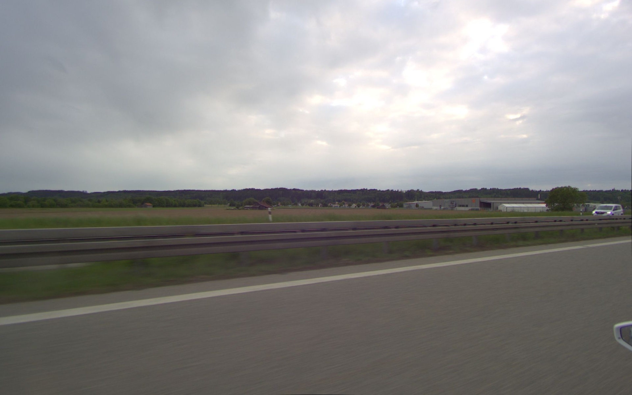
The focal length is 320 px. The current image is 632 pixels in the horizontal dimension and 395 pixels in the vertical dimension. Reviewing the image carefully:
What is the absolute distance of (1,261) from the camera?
467 centimetres

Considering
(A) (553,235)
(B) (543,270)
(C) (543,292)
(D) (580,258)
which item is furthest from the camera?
(A) (553,235)

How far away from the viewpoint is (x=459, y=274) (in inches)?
258

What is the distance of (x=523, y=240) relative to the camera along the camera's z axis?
11.7m

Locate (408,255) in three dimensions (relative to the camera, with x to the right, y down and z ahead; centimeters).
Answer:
(232, 138, 834)

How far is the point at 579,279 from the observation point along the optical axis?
6.38 metres

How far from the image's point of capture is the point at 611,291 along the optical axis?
552 cm

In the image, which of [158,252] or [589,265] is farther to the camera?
[589,265]

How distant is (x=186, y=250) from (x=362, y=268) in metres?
3.54

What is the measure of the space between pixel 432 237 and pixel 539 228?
589 cm

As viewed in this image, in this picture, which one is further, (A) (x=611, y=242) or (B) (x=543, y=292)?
(A) (x=611, y=242)

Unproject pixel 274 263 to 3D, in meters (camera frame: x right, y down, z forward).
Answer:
(-0.94, 1.32, 6.97)

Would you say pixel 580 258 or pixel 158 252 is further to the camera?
pixel 580 258

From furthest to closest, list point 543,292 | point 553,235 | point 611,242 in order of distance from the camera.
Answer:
point 553,235
point 611,242
point 543,292

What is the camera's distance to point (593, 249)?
10478 millimetres

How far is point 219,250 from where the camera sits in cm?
625

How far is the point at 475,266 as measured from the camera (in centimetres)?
729

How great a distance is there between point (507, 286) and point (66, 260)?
7249 mm

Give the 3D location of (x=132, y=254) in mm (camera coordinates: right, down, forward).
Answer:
(-3156, 901, 5514)

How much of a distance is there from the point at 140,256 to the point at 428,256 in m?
6.62

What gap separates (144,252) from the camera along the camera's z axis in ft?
18.3

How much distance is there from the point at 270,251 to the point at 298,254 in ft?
2.73

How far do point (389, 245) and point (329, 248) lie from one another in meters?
1.95
